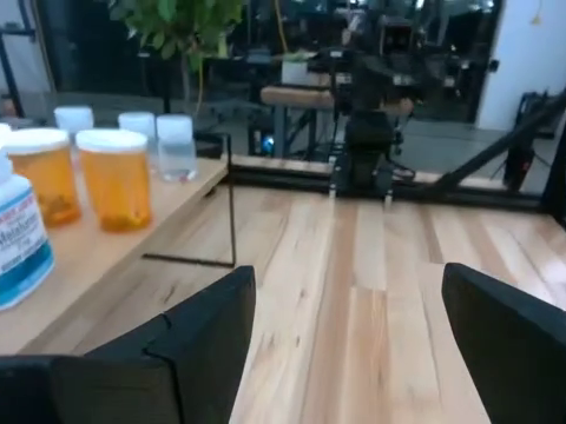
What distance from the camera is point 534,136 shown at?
71.8cm

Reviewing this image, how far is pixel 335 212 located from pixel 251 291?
59.5 cm

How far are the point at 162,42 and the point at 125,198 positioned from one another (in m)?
0.481

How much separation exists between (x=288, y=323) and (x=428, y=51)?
1.378 ft

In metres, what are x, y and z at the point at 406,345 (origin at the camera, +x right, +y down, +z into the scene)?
(0.129, 0.141, 0.389)

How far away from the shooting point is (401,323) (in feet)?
1.381

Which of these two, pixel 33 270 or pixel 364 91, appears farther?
pixel 364 91

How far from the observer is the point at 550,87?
348.0cm

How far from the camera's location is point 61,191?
0.299 meters

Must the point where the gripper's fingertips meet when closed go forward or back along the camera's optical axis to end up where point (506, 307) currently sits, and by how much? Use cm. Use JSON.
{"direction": "back", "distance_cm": 3.5}

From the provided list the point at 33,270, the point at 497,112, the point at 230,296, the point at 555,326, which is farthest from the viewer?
the point at 497,112

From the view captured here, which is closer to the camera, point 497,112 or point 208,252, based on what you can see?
point 208,252

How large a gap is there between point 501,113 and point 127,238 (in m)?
4.207

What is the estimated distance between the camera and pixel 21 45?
3.823m

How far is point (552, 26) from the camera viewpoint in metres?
3.285

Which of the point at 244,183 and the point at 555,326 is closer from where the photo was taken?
the point at 555,326

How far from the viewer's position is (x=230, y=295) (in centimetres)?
8.5

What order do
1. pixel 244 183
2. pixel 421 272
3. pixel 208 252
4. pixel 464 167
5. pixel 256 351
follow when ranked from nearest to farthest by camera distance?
pixel 256 351 < pixel 421 272 < pixel 208 252 < pixel 464 167 < pixel 244 183

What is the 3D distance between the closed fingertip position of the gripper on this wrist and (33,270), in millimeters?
200

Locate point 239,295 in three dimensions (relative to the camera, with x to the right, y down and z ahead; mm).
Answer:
(-10, 19, 89)

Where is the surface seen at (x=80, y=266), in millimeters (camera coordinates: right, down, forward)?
(-129, 35, 254)

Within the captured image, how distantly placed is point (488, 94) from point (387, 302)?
12.830 ft

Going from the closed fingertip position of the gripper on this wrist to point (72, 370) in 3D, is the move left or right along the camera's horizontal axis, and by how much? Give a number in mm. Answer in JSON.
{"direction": "left", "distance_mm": 40}

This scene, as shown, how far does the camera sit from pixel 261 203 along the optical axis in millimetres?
716

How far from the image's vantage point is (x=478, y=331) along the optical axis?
0.084 meters

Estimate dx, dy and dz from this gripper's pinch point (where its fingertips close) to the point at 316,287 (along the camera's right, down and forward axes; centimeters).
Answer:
(2.4, 7.6, 37.3)

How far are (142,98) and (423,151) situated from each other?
9.411 ft
